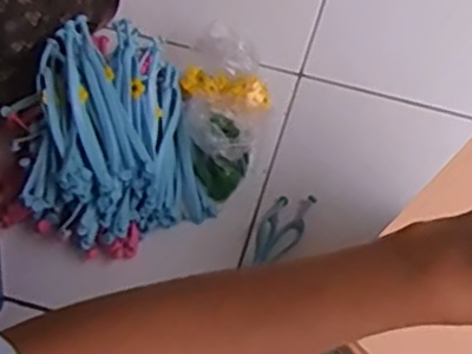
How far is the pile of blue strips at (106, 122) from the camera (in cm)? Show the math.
Edge pixels: (121, 20), (119, 259)
True size ≈ 27.6 cm
Size in pixels = sqrt((121 - 119)^2 + (259 - 20)^2) = 239 px
Focal length ≈ 730 px
Distance from the camera = focal length * true size / size in pixels = 730 * 27.6 / 239 = 84.3 cm
